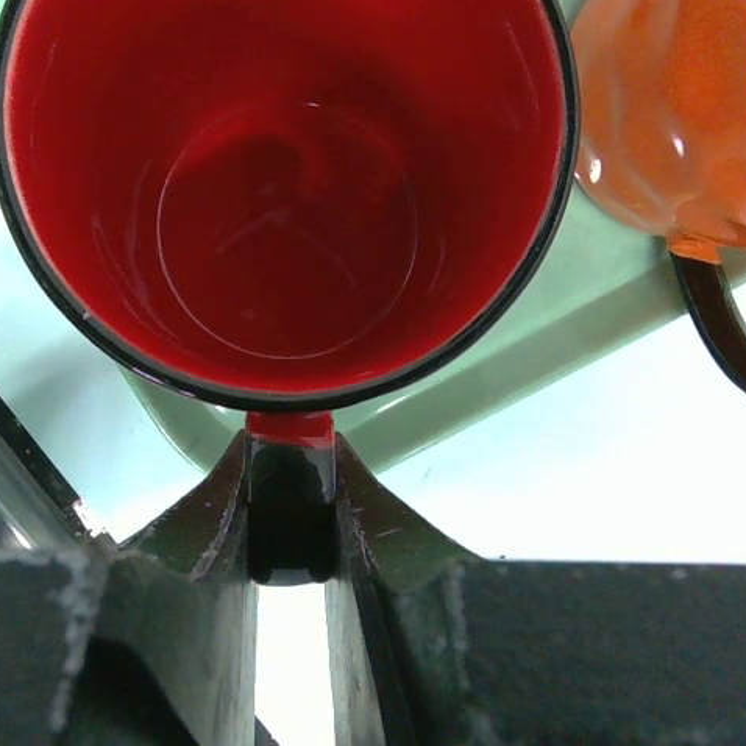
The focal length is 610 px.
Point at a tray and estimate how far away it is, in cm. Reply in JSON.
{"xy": [604, 289], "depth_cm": 18.7}
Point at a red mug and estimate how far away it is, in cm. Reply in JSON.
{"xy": [281, 200], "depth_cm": 15.7}
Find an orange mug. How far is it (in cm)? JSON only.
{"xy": [684, 153], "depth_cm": 12.2}
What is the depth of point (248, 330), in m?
0.155
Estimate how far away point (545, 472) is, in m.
0.204
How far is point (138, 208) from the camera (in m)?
0.140
